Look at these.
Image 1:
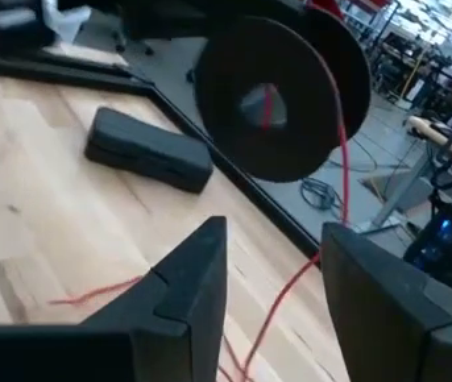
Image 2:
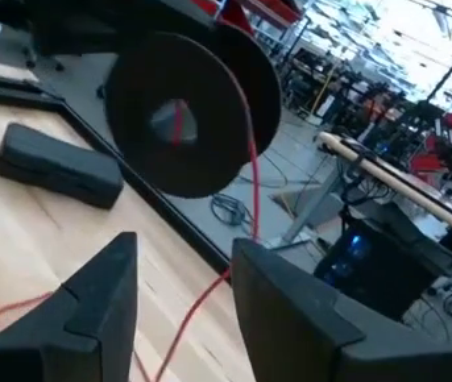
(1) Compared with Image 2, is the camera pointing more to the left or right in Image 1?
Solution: left
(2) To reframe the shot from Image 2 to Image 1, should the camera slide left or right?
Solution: left
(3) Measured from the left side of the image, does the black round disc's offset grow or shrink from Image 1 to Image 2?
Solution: shrink
